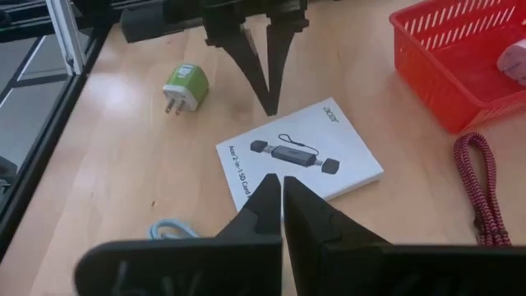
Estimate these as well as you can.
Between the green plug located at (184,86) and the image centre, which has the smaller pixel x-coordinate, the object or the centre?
the object
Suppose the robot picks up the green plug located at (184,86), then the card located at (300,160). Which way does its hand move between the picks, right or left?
right
